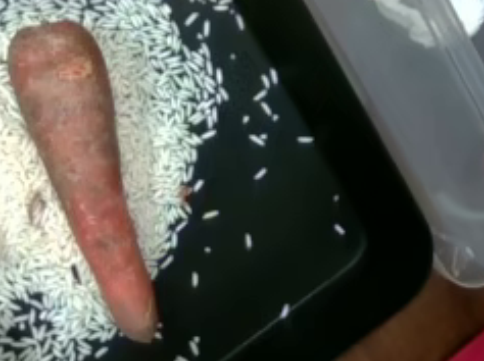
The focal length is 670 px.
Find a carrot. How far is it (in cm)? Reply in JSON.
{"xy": [56, 58], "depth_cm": 22.8}
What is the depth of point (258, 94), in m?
0.285
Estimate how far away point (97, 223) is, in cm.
24.3
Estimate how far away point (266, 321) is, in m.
0.290
